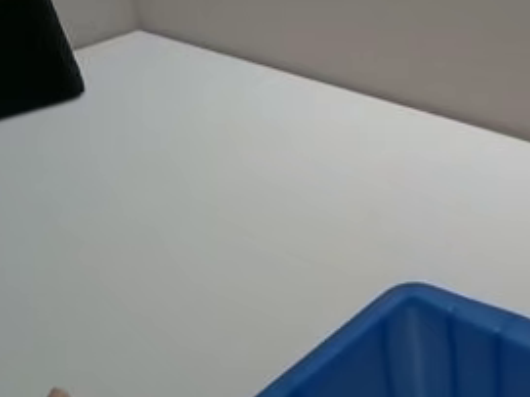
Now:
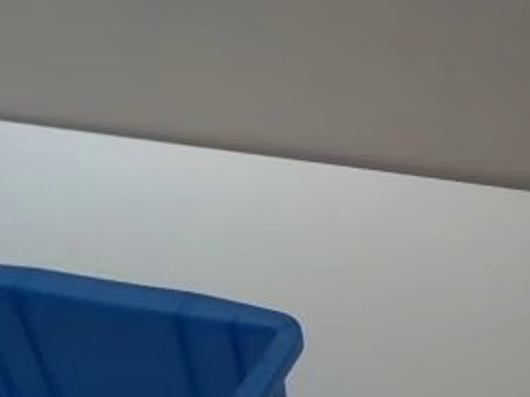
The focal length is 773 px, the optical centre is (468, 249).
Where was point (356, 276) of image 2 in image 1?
out of view
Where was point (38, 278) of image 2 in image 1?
[524, 328]
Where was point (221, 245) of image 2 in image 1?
out of view
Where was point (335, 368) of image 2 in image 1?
out of view
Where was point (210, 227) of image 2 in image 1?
out of view
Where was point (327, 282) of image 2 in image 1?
out of view
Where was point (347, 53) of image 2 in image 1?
out of view
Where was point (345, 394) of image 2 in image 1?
out of view
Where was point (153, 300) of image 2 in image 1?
out of view
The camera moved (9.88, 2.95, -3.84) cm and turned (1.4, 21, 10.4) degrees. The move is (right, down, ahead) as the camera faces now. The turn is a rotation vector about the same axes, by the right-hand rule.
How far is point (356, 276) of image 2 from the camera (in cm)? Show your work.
In image 1: out of view, so can't triangulate
Depth ≈ 44.4 cm
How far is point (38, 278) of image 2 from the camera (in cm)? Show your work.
In image 1: (524, 328)
Lens distortion: small
With the camera's turn undone = (524, 328) rotated by (-1.4, -21, -10.4) degrees = (251, 365)
Disparity in x = 251 - 38 = 213 px
Pixels from centre = 251 - 468 = -217 px
Depth = (focal length · move right - pixels from centre · move ahead) / disparity = (773 · 9.88 - (-217) · (-3.84)) / 213 = (7637.24 - 833.28) / 213 = 6803.96 / 213 = 31.9 cm
